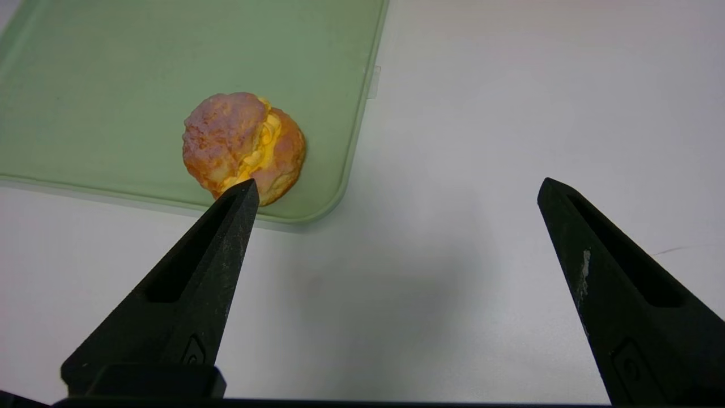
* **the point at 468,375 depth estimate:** 8.1in
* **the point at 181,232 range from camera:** 10.5in
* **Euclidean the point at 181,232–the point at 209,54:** 6.3in
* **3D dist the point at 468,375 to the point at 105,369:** 7.5in
